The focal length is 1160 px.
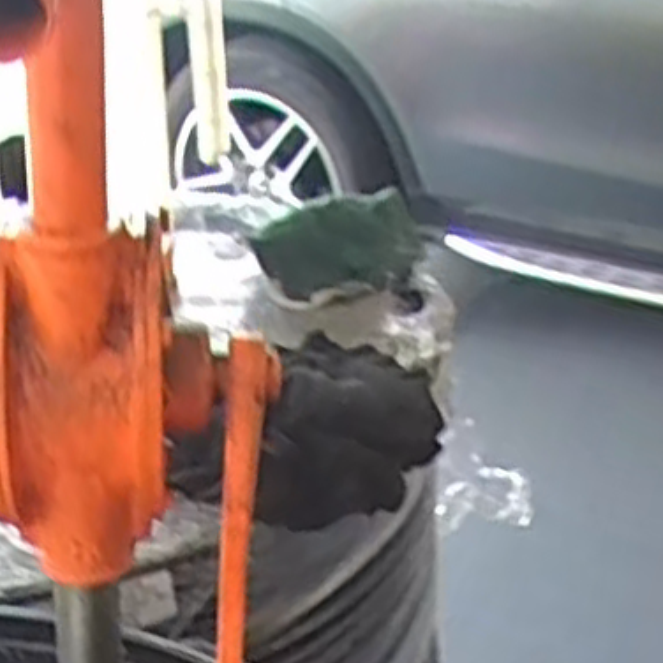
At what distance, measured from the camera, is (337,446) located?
26.57 inches

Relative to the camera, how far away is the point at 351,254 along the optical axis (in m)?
0.939

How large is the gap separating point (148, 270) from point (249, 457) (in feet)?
0.242

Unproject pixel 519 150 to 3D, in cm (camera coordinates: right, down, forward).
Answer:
(44.8, -43.2, 284.4)

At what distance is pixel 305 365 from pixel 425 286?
0.180m

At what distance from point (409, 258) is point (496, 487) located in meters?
0.276

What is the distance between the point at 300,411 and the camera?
69.1cm

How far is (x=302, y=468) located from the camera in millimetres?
664

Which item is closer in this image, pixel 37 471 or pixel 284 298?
pixel 37 471

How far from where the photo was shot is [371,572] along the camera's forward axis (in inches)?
28.97

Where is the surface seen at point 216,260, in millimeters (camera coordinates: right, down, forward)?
(-98, -60, 980)

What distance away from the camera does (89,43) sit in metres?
0.353

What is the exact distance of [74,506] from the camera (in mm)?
411

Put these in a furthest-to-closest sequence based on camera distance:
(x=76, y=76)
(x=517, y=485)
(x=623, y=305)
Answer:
(x=623, y=305)
(x=517, y=485)
(x=76, y=76)

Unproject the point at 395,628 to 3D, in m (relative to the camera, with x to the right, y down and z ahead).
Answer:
(0.044, 0.204, 0.794)

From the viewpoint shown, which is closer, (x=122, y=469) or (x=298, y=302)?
(x=122, y=469)

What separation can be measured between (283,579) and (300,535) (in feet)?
0.117

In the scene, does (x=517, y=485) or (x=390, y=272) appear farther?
(x=517, y=485)

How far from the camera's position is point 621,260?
9.344ft

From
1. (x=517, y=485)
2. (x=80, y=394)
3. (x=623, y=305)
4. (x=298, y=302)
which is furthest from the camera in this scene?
(x=623, y=305)

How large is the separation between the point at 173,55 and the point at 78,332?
545 mm

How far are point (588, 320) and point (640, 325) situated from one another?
0.137 metres

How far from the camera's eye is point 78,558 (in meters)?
0.421
